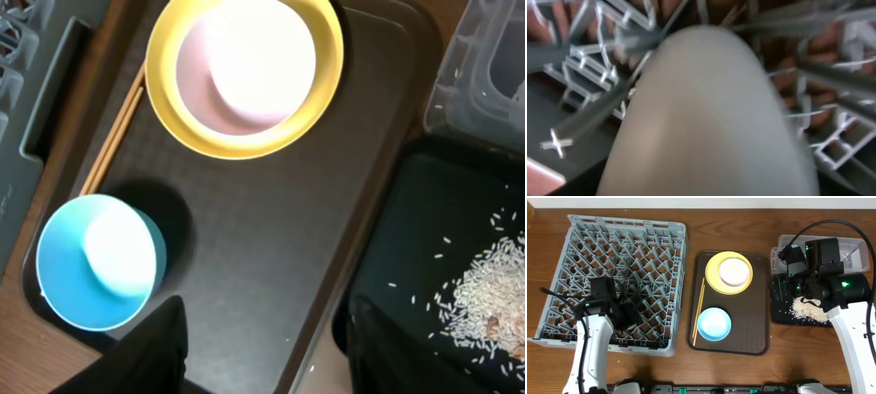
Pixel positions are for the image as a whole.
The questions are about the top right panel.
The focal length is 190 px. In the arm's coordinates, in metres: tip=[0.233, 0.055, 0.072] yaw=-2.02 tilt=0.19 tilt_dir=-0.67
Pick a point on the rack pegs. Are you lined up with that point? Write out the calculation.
Rack pegs: at (840, 143)
Where the gripper would land: (692, 106)
Gap right in the picture ≈ 0.143 m
Gap up in the picture ≈ -0.037 m
Picture right, in the arm's axes = (cos(yaw), sin(yaw)) = (cos(-2.02), sin(-2.02)) = (-0.434, -0.901)
Picture up, in the arm's axes = (-sin(yaw), cos(yaw)) = (0.901, -0.434)
Move = gap right × picture right + gap up × picture up = 0.143 × (-0.434, -0.901) + (-0.037) × (0.901, -0.434) = (-0.095, -0.113) m
Target = tip + move = (0.233, 0.055) + (-0.095, -0.113) = (0.138, -0.058) m
Length of the move = √((-0.095)² + (-0.113)²) = 0.148 m
Lined up (within 0.02 m)? 0.148 ≥ 0.02, so no
